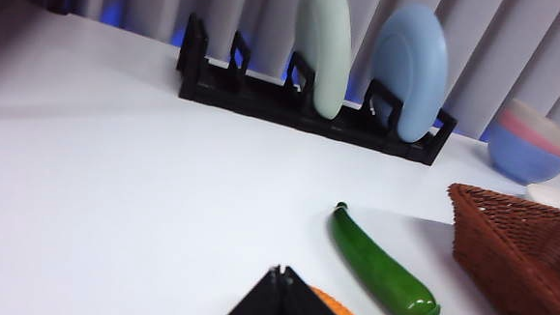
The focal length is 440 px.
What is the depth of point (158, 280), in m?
0.281
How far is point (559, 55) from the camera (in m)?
0.965
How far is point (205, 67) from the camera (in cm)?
61.3
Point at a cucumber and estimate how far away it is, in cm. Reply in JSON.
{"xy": [382, 270], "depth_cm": 34.4}
